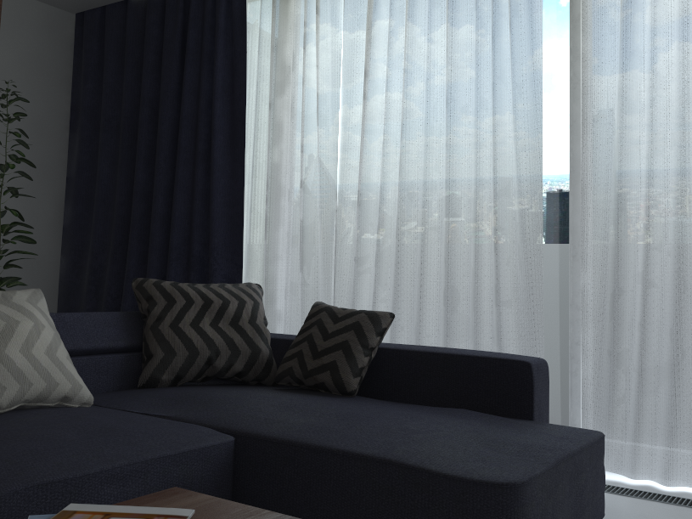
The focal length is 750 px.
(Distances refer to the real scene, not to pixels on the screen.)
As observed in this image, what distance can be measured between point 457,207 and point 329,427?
5.16 feet

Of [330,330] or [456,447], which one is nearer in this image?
[456,447]

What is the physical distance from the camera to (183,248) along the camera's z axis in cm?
446

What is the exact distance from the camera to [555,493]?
6.72 feet

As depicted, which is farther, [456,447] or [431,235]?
[431,235]

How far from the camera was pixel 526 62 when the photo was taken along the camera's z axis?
11.2 feet

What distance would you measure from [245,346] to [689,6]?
225 cm

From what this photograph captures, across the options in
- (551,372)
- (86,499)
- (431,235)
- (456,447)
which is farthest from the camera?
(431,235)

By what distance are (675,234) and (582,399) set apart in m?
0.77

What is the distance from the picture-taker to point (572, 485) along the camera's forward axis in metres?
2.19

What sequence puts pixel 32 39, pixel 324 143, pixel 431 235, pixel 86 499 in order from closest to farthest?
pixel 86 499 → pixel 431 235 → pixel 324 143 → pixel 32 39

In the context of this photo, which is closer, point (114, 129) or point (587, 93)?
point (587, 93)

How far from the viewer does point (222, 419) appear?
2.40 m

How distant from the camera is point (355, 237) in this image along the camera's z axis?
3.91 meters

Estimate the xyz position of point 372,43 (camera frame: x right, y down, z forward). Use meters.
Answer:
(0.14, -1.11, 3.79)

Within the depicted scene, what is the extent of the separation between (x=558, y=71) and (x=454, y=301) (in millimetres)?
1167

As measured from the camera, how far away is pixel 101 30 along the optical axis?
16.4ft

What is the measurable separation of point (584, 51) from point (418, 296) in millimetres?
1352

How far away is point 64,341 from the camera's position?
281 cm

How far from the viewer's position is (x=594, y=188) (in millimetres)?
3153

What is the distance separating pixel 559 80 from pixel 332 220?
1.34m

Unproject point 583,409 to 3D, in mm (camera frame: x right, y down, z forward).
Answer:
(980, 616, 3151)

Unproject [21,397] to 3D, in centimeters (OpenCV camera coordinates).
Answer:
(-99, 42, 232)
